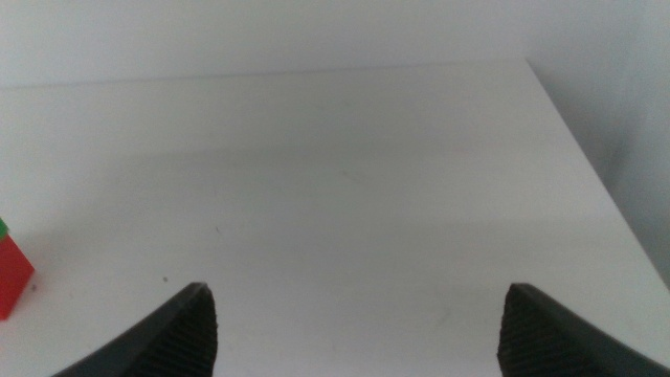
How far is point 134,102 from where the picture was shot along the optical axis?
1.967 ft

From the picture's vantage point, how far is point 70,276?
1.259ft

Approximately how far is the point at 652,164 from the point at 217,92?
54.5 cm

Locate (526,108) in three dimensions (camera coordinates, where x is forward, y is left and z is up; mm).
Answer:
(519, -208, 86)

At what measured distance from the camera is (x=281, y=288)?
0.358m

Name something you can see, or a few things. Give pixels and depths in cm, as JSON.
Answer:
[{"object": "green cube", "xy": [4, 226], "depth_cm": 34.8}, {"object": "red cube", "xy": [13, 274], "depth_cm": 36.5}]

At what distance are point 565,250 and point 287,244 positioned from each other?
0.217 m

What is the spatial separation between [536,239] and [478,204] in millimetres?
56

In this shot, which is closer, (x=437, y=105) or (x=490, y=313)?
(x=490, y=313)

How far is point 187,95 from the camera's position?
602 mm

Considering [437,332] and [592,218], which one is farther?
[592,218]

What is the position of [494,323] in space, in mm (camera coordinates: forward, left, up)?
(319, -107, -91)

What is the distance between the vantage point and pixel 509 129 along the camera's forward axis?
1.606 feet

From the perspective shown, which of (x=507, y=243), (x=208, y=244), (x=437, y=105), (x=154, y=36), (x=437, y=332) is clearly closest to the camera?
(x=437, y=332)

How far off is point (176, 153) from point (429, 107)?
0.283 meters

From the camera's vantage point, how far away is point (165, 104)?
59.0 cm

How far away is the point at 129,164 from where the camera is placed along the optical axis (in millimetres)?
496

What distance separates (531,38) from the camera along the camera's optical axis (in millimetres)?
603
